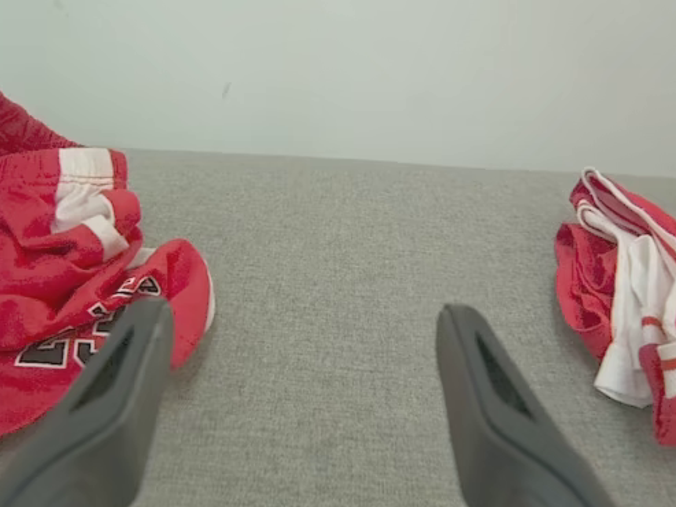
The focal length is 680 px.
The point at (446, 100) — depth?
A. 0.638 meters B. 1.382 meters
A
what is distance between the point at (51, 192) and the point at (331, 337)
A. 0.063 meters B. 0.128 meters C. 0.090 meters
B
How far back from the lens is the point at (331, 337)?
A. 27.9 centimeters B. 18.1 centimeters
A
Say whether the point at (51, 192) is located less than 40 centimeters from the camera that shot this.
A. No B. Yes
B
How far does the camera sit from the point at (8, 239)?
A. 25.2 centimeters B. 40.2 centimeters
A
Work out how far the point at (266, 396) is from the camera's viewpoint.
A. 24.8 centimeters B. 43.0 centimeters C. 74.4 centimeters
A
